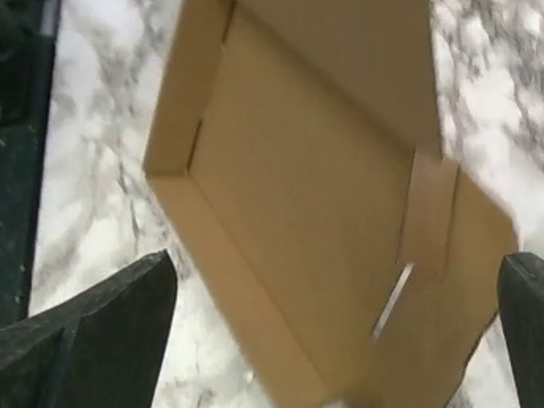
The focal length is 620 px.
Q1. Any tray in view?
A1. yep

